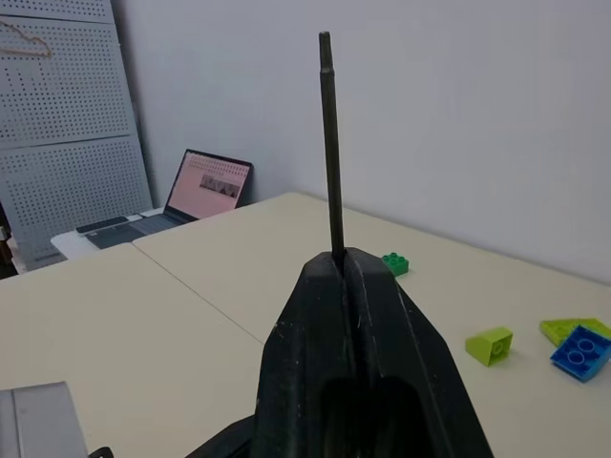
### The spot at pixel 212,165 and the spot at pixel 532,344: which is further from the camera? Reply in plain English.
I'd go with the spot at pixel 212,165.

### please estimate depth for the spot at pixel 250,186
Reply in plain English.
109.8 centimetres from the camera.

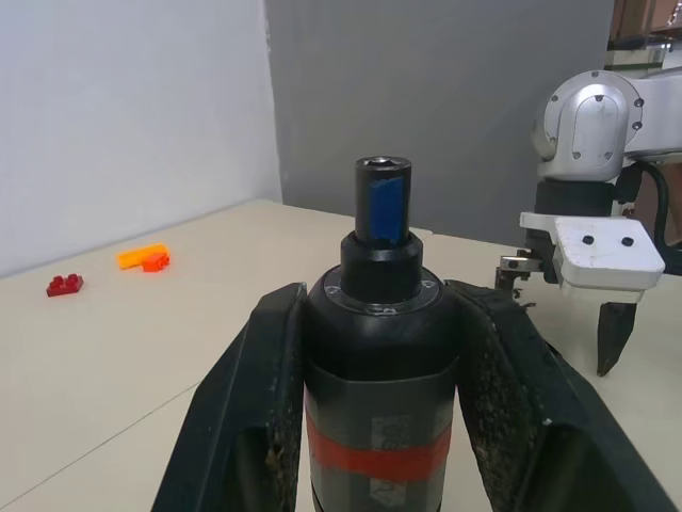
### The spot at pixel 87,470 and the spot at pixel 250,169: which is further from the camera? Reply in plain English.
I'd go with the spot at pixel 250,169.

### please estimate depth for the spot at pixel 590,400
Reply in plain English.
6.1 centimetres from the camera.

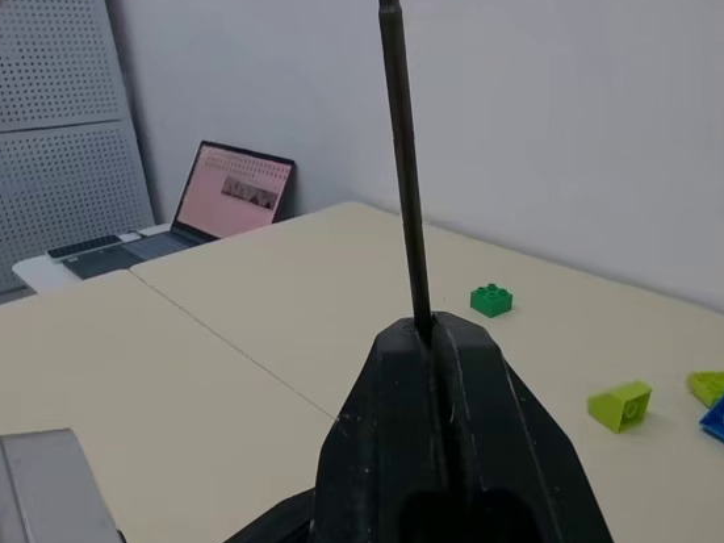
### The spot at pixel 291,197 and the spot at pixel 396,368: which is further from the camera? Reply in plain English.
I'd go with the spot at pixel 291,197.

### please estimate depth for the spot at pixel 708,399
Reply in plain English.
41.1 centimetres from the camera.

